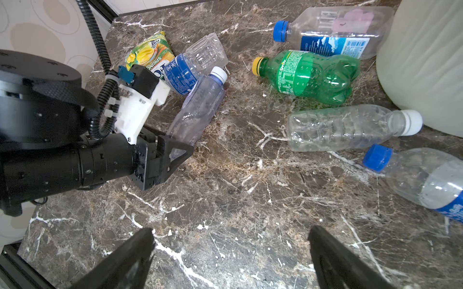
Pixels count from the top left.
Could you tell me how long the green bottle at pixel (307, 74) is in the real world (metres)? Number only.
0.157
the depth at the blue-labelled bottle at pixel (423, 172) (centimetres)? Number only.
17.2
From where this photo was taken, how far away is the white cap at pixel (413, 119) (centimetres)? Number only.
20.2
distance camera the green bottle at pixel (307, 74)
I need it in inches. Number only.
9.0
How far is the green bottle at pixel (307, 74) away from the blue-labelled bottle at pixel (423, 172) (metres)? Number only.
0.164
